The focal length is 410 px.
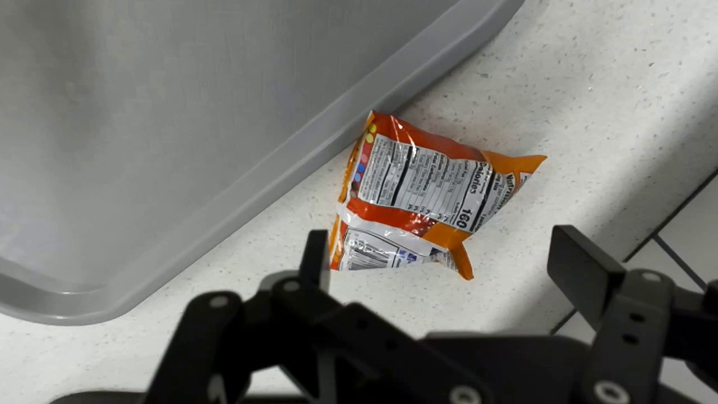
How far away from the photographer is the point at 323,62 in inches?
8.70

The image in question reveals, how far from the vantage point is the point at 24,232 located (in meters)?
0.265

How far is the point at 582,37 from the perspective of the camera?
0.236m

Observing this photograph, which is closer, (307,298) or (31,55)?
(307,298)

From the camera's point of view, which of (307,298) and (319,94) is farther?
(319,94)

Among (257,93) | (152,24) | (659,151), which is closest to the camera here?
(152,24)

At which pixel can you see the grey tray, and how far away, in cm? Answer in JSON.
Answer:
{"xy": [313, 134], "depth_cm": 24.1}

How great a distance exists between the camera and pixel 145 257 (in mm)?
291

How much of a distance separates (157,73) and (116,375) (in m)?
0.317

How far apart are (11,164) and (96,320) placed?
0.133m

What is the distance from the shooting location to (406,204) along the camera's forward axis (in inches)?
9.67

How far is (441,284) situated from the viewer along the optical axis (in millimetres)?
368

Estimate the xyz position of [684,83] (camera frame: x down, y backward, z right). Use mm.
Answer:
(-74, -266, 209)

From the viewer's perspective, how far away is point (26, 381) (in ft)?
1.221

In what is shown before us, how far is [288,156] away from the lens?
9.74 inches

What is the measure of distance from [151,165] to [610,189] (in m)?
0.329

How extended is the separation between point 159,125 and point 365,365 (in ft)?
0.665

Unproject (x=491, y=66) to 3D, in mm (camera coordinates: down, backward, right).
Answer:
(-77, -240, 75)
